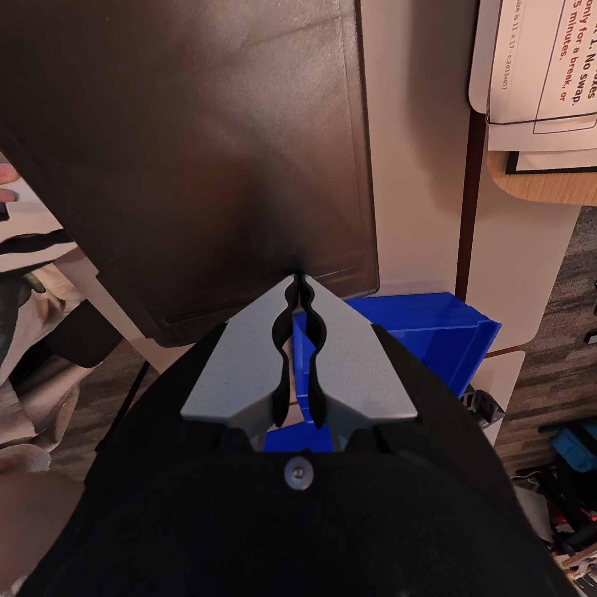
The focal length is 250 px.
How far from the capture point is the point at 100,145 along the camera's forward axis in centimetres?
10.9

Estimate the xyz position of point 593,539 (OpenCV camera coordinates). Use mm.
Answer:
(2389, 1953, 2031)

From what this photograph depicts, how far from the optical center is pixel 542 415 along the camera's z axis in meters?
2.201

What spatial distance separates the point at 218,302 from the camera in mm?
160

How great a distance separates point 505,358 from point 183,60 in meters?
0.732

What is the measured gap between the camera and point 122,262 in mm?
140

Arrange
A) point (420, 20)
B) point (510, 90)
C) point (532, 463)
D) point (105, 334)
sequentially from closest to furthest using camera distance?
point (510, 90), point (420, 20), point (105, 334), point (532, 463)

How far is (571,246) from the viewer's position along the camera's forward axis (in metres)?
1.239

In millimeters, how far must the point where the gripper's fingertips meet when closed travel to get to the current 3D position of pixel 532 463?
4124

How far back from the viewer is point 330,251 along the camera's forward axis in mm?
149

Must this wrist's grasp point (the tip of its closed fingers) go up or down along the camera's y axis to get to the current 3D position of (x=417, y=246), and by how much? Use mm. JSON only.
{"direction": "up", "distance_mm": 67}

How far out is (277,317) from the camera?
0.098m

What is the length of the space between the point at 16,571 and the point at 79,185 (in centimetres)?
42.9

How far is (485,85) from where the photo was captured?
27.8 centimetres

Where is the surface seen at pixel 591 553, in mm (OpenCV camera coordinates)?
(2381, 2072, 2035)

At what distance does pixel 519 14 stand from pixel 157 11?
23.2 cm

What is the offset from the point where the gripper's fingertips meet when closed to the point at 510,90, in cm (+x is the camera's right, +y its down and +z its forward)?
(16.1, -14.4, 3.8)

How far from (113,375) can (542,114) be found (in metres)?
1.901

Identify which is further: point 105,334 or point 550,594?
point 105,334

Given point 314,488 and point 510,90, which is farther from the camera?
point 510,90

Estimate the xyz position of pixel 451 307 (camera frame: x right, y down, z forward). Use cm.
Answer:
(24.2, 1.4, 39.8)

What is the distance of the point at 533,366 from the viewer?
5.837 feet

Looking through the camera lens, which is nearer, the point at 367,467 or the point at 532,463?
the point at 367,467

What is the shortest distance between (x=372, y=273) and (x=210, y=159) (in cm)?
11.0

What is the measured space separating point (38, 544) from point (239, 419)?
1.472ft

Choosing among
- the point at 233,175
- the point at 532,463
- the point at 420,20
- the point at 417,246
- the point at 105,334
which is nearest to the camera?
the point at 233,175

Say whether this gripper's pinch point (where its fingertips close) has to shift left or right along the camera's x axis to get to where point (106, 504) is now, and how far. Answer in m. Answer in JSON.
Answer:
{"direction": "left", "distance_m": 0.037}
